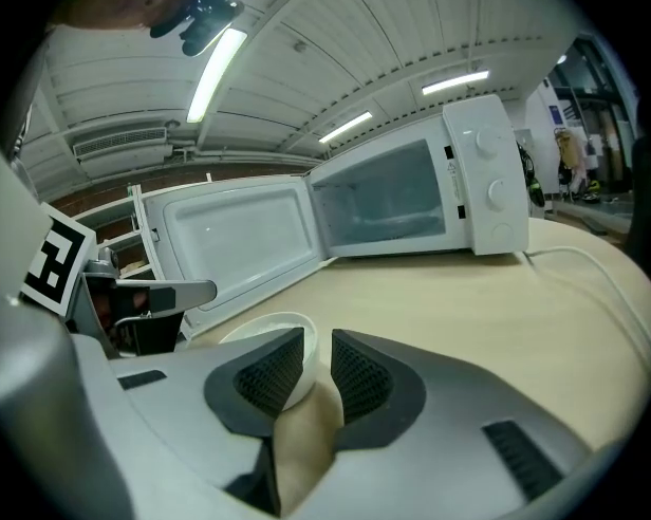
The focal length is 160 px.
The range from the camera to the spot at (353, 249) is 39.0 centimeters.
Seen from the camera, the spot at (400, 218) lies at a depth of 30.2 centimeters.
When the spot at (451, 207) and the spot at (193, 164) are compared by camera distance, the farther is the spot at (193, 164).
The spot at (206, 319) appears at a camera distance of 23.2 centimeters.
